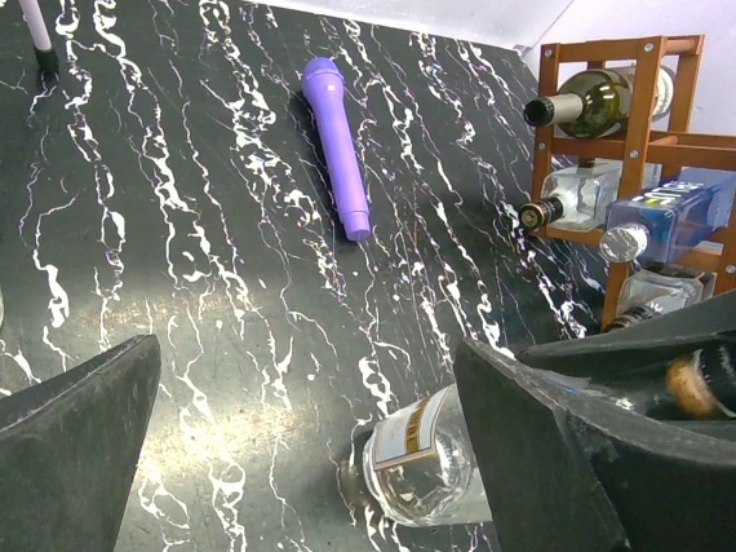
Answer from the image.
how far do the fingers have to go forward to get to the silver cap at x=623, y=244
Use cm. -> approx. 24.5cm
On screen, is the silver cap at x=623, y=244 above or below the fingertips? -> above
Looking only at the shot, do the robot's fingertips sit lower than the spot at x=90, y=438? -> no
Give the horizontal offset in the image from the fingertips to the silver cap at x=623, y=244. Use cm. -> right 28.6cm
